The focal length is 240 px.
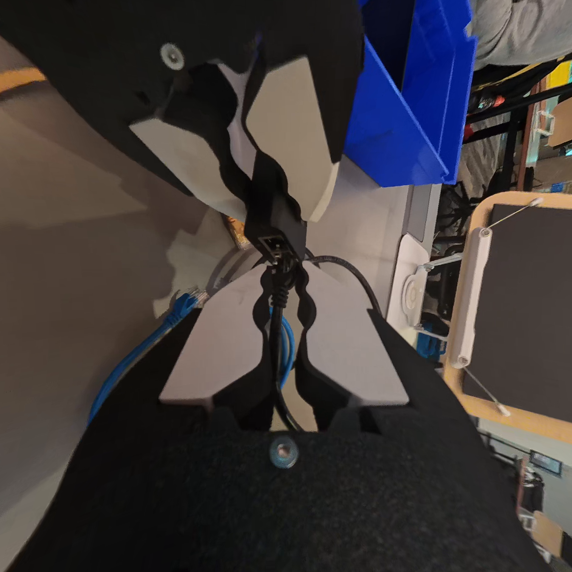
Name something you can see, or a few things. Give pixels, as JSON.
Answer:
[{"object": "black cord", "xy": [280, 297]}]

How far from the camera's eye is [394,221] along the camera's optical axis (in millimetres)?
450

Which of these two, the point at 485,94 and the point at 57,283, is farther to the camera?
the point at 485,94

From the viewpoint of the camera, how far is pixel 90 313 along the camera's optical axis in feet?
0.53

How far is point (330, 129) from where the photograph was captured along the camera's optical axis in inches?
3.40

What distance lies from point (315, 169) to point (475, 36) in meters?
0.45

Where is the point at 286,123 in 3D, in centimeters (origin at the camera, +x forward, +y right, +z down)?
(8.5, 0.0, -5.7)

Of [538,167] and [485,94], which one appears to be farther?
[538,167]

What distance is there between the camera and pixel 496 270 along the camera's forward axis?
350 millimetres

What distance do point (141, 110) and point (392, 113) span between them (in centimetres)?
23.7

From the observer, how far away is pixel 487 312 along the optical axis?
13.69 inches

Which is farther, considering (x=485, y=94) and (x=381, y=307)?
(x=485, y=94)

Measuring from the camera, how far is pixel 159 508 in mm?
42

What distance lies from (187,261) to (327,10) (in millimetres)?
177

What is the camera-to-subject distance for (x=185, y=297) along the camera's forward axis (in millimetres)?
193

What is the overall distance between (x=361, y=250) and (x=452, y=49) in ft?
1.04

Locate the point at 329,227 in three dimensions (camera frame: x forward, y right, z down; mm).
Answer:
(323, 58, -78)

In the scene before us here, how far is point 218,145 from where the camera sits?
9.8cm
